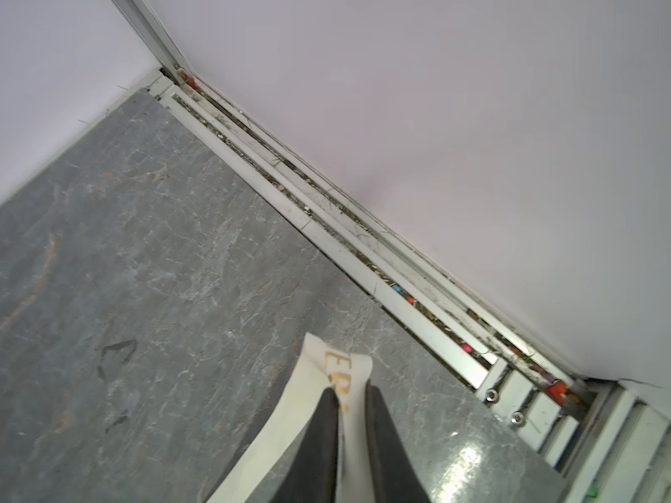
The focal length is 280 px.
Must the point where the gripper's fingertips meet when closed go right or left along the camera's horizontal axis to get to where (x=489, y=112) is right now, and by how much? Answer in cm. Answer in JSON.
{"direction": "right", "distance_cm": 8.1}

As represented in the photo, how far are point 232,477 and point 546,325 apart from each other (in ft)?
1.117

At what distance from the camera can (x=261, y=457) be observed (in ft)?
0.935

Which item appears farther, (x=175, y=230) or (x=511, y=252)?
(x=175, y=230)

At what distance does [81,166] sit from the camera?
1.383 feet

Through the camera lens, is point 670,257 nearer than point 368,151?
Yes

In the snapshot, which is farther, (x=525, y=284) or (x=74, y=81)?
(x=74, y=81)

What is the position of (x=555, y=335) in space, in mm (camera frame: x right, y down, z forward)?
(226, 81, 281)

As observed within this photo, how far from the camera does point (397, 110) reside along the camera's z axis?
0.200m

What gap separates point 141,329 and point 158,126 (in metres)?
0.273

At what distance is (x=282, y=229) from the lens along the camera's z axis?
35.0 cm

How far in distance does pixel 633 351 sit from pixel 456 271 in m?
0.158

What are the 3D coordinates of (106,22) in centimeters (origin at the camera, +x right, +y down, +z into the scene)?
(-32.6, -30.6, 41.0)

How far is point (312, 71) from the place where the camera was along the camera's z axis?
23.8 cm

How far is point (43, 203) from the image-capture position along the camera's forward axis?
41.2 cm

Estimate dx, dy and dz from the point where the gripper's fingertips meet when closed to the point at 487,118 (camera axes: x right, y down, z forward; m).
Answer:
(0.082, -0.118, 0.057)

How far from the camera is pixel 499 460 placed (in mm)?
256

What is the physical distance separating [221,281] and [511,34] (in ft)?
1.089

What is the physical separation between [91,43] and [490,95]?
21.49 inches

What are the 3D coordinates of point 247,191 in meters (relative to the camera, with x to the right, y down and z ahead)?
(-0.113, -0.074, 0.372)

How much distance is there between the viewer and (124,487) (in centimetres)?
29.6

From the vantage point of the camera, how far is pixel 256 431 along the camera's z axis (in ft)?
0.960

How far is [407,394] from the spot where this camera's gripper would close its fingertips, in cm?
21.5

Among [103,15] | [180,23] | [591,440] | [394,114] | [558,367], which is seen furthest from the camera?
[103,15]

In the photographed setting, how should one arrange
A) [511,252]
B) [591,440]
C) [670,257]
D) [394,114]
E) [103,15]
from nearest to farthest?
[670,257] → [394,114] → [511,252] → [591,440] → [103,15]

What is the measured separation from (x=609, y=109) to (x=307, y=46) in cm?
19.8

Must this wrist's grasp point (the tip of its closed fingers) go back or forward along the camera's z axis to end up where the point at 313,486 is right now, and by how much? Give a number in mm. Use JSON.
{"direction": "back", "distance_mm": 37}
